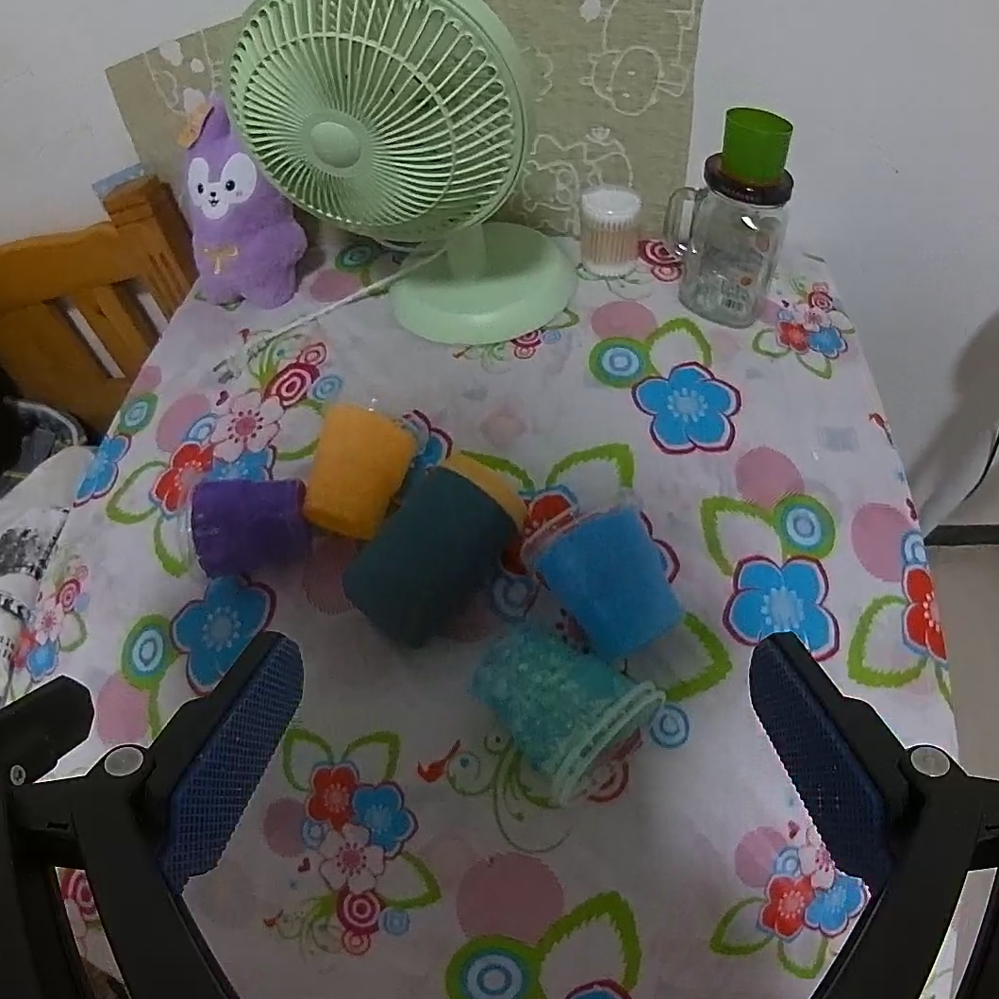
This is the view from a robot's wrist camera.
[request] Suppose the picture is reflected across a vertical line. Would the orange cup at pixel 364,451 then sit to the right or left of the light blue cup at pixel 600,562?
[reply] Right.
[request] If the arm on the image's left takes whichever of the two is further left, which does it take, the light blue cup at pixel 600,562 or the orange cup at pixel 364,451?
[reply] The orange cup.
